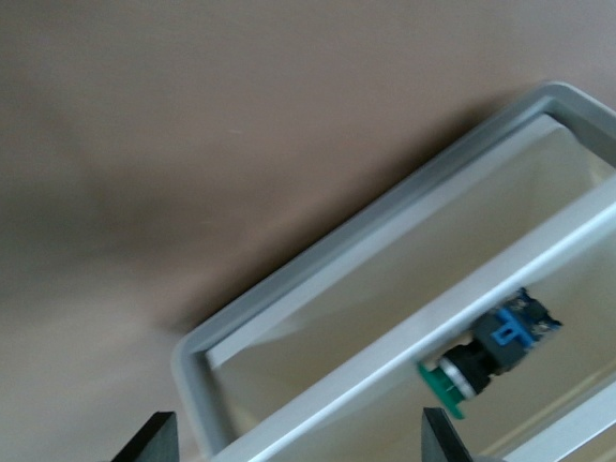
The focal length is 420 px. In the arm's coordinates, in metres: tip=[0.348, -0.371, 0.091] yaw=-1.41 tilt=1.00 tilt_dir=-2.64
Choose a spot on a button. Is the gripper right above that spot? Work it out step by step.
Button: at (485, 354)
Spot straight below the gripper: (215, 242)
Error right in the image ≈ 0.103 m
Error up in the image ≈ -0.044 m
Image right, in the arm's axes = (cos(yaw), sin(yaw)) = (cos(-1.41), sin(-1.41)) = (0.160, -0.987)
Image up, in the arm's axes = (-sin(yaw), cos(yaw)) = (0.987, 0.160)
Move = error right · image right + error up · image up = 0.103 · (0.160, -0.987) + (-0.044) · (0.987, 0.160) = (-0.027, -0.109) m
Goal = tip + move = (0.348, -0.371) + (-0.027, -0.109) = (0.321, -0.480) m
Length of the move = √((-0.027)² + (-0.109)²) = 0.112 m
Lined up (within 0.02 m)? 0.112 ≥ 0.02, so no
